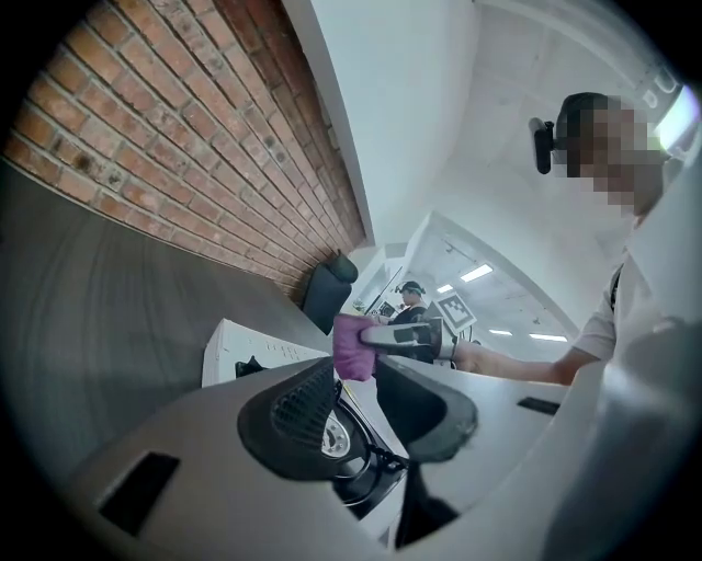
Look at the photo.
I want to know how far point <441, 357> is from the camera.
roughly 20.5 centimeters
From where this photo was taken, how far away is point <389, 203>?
roughly 112.8 centimeters
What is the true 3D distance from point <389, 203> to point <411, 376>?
roughly 122.5 centimeters
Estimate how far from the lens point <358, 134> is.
roughly 50.7 centimeters
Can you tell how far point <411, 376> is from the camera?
roughly 7.1 centimeters
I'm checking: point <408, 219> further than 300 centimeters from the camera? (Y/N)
N
